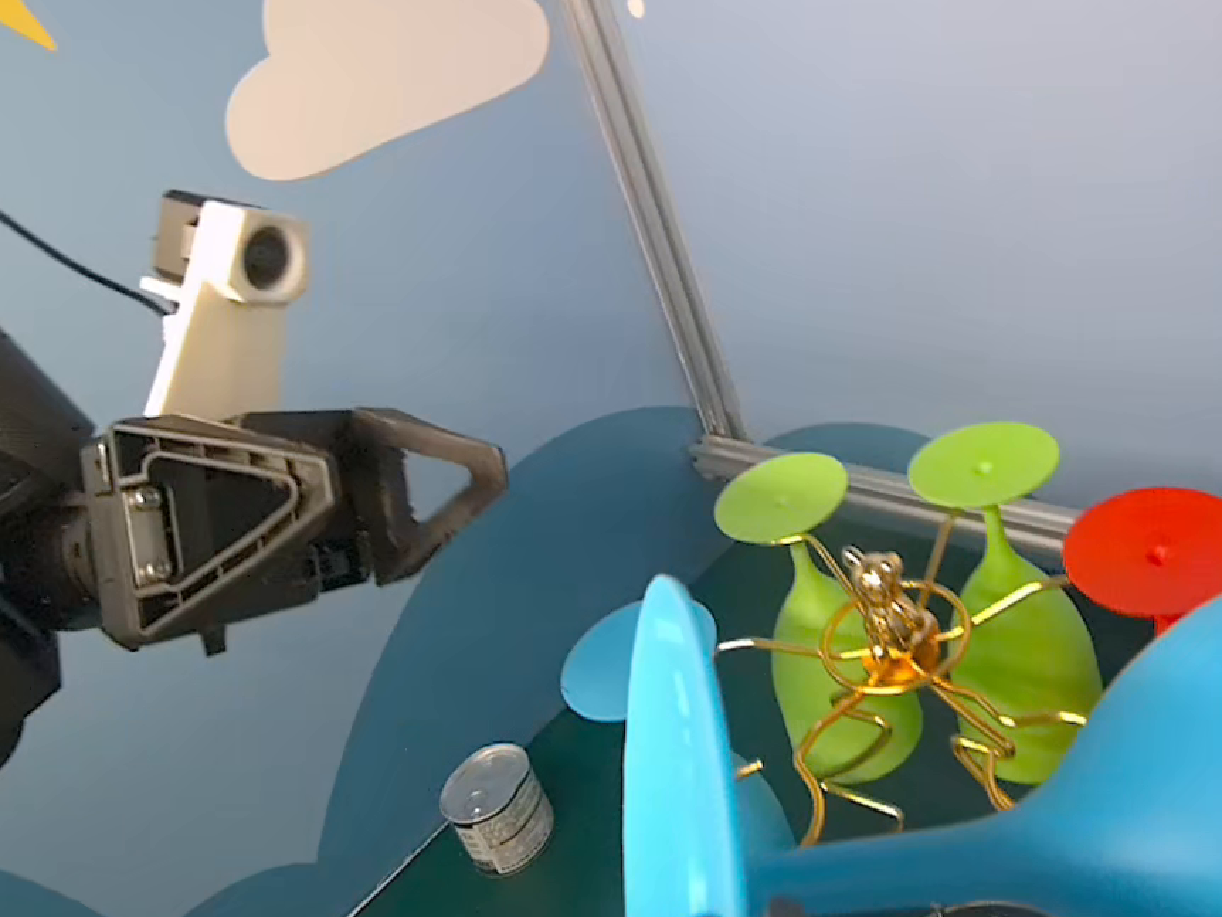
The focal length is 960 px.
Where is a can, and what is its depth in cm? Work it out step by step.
Pixel: (492, 797)
Opposite edges: (467, 758), (533, 858)
Span in the image = √((533 - 467)² + (858 - 758)²) = 120 px
True span ≈ 9.3 cm
Distance from the camera = focal length · true span / span in the image = 960 · 9.3 / 120 = 74.4 cm
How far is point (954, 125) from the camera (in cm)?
72.4
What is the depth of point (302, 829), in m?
0.831
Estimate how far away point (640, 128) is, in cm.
95.8
